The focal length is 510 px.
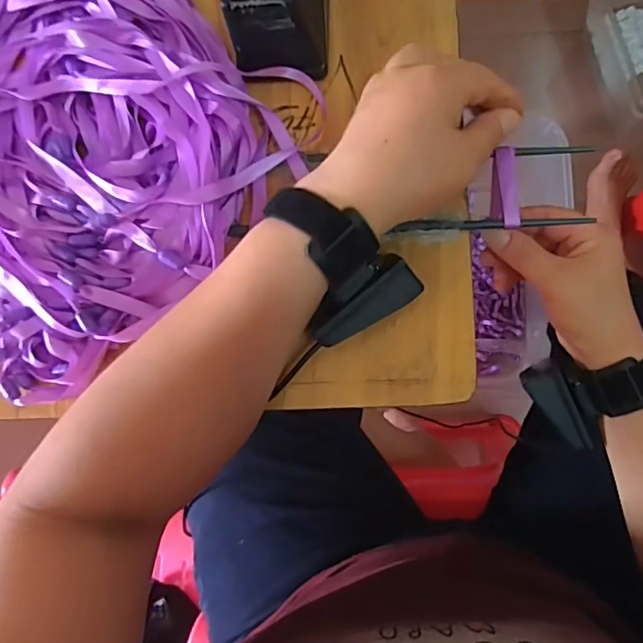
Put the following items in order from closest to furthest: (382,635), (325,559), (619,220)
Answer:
(382,635)
(325,559)
(619,220)

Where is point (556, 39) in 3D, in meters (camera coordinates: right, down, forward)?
(0.531, -0.630, 1.090)

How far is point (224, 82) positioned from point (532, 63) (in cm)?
104.0

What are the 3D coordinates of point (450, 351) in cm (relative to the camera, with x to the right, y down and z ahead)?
(8.5, 1.9, 31.7)

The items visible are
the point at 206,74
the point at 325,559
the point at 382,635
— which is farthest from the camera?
the point at 325,559

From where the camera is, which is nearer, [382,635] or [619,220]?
[382,635]

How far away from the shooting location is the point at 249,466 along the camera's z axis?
48.9 cm

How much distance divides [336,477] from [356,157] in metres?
0.315

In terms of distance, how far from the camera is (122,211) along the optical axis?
342 millimetres

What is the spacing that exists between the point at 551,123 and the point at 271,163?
2.002 ft

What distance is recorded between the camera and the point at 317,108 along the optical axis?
1.173 feet

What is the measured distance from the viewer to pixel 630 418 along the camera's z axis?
1.071 ft

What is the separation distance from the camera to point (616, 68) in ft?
3.041

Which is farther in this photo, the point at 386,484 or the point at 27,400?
the point at 386,484

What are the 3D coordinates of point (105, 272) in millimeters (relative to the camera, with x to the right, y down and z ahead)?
(-133, -31, 353)

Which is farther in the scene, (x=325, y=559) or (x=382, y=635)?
(x=325, y=559)

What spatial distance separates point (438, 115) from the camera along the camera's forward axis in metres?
0.264

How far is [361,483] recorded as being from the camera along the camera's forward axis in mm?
488

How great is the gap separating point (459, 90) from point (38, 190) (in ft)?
0.895

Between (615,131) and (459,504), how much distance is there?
0.864 m

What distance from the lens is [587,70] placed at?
108.5 centimetres

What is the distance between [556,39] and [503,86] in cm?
102.4

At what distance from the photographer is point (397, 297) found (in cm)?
30.9
